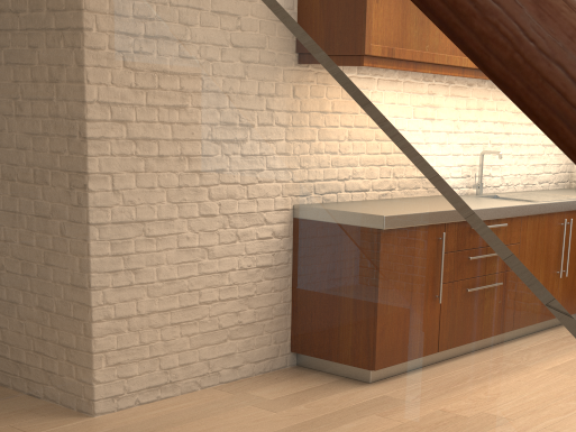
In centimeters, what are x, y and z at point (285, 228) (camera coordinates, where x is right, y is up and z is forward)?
(0, -1, 50)

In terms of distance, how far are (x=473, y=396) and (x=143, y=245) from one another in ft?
0.76

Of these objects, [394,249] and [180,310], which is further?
[180,310]

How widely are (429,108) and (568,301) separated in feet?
5.65

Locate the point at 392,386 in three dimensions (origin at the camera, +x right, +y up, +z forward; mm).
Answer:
(50, -81, 461)

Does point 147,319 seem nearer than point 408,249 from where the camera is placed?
No

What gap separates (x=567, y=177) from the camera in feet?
25.7

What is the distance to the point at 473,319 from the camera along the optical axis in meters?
0.43

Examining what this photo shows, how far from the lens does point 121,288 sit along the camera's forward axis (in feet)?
1.95

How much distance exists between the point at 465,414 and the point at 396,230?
91 millimetres

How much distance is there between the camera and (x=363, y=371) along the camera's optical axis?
474 mm

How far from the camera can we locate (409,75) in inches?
240

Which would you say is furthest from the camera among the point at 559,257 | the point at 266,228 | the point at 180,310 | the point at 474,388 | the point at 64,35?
the point at 559,257

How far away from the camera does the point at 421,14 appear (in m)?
5.41

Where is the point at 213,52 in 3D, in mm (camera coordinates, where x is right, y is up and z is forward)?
(-37, 83, 529)

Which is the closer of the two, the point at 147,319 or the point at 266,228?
the point at 266,228

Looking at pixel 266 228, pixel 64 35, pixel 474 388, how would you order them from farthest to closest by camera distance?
pixel 64 35
pixel 266 228
pixel 474 388

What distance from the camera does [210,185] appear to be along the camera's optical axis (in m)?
0.54

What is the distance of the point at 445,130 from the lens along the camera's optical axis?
6442 millimetres

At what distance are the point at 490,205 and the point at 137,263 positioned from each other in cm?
547

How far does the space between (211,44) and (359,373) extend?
0.62 ft

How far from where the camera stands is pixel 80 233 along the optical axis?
2.02ft

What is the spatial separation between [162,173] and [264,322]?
107 millimetres
